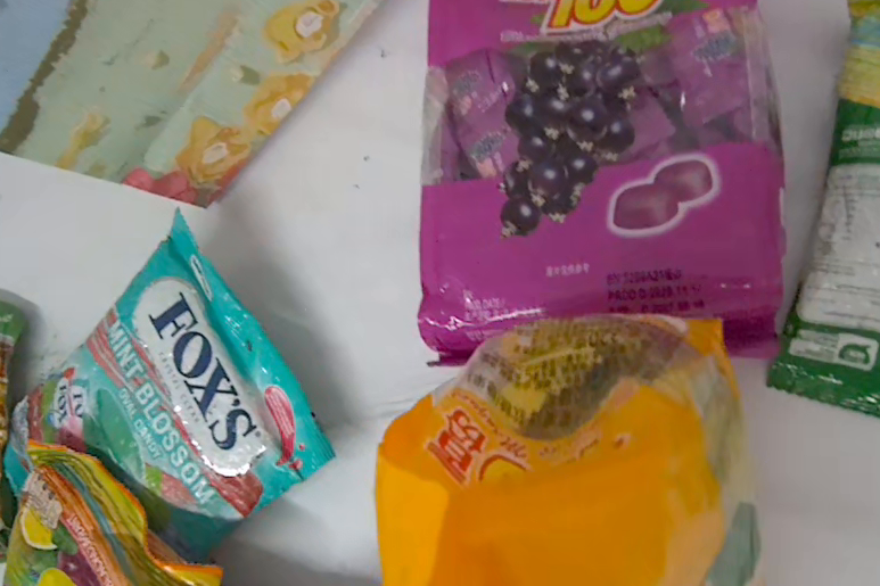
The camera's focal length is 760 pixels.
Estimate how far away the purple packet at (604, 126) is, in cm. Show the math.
Real span ≈ 12.9 cm
Opposite edges: (430, 130), (776, 124)
Span in pixels = √((776 − 430)² + (130 − 124)²) = 346 px
Depth = focal length × real span ÷ span in pixels = 760 × 12.9 ÷ 346 = 28.3 cm
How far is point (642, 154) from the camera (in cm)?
27.7
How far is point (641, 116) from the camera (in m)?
0.28
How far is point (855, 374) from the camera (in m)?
0.28
